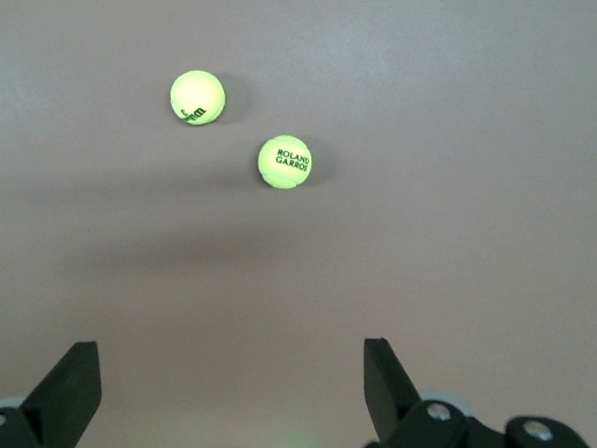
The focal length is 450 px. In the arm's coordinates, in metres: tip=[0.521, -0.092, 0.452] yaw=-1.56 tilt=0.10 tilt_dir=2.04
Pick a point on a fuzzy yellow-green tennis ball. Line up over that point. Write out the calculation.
Fuzzy yellow-green tennis ball: at (286, 161)
Spot straight below the gripper: (277, 180)
Error right in the image ≈ 0.010 m
Error up in the image ≈ 0.024 m
Image right, in the arm's axes = (cos(yaw), sin(yaw)) = (cos(-1.56), sin(-1.56)) = (0.011, -1.000)
Image up, in the arm's axes = (-sin(yaw), cos(yaw)) = (1.000, 0.011)
Move = error right × image right + error up × image up = 0.010 × (0.011, -1.000) + 0.024 × (1.000, 0.011) = (0.024, -0.010) m
Target = tip + move = (0.521, -0.092) + (0.024, -0.010) = (0.545, -0.102) m
Distance to move = √(0.024² + (-0.010)²) = 0.026 m
Already lined up (within 0.02 m)? 0.026 ≥ 0.02, so no
